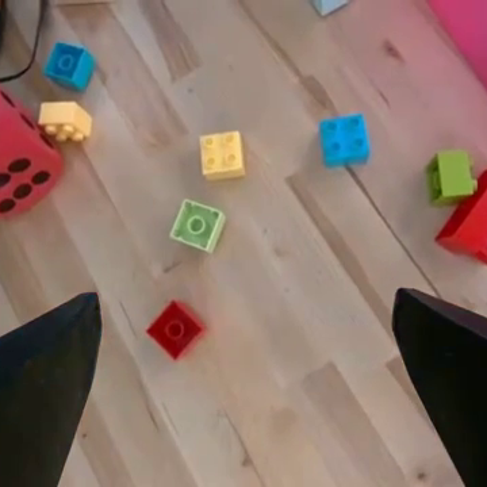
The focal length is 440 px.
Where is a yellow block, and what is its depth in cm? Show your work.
Pixel: (222, 154)
Endpoints: (219, 134), (224, 177)
Span in pixels = √((224 − 219)² + (177 − 134)²) = 43 px
True span ≈ 3.4 cm
Depth = focal length × true span ÷ span in pixels = 440 × 3.4 ÷ 43 = 34.8 cm
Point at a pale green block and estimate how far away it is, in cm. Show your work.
Pixel: (198, 227)
Endpoints: (176, 218), (220, 233)
Span in pixels = √((220 − 176)² + (233 − 218)²) = 46 px
True span ≈ 3.6 cm
Depth = focal length × true span ÷ span in pixels = 440 × 3.6 ÷ 46 = 34.4 cm
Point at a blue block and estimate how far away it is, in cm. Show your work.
Pixel: (69, 69)
Endpoints: (51, 56), (90, 73)
Span in pixels = √((90 − 51)² + (73 − 56)²) = 43 px
True span ≈ 3.9 cm
Depth = focal length × true span ÷ span in pixels = 440 × 3.9 ÷ 43 = 39.9 cm
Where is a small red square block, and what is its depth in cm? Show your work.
Pixel: (177, 326)
Endpoints: (159, 344), (191, 313)
Span in pixels = √((191 − 159)² + (344 − 313)²) = 45 px
True span ≈ 3.4 cm
Depth = focal length × true span ÷ span in pixels = 440 × 3.4 ÷ 45 = 33.2 cm
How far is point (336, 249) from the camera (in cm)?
33.3
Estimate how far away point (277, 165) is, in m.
0.353
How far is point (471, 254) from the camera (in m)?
0.306
